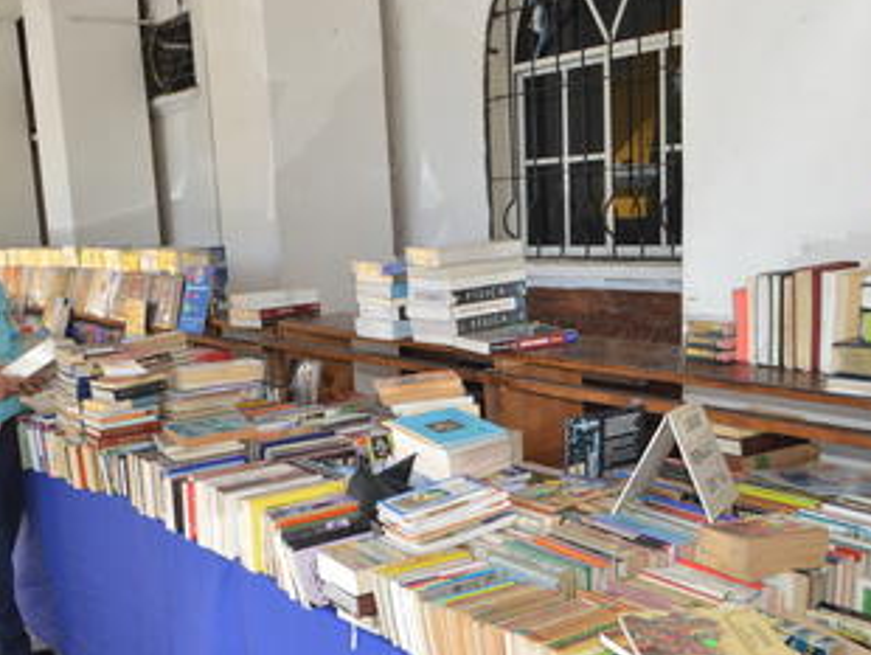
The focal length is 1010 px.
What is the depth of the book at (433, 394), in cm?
280.0
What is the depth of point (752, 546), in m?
1.768
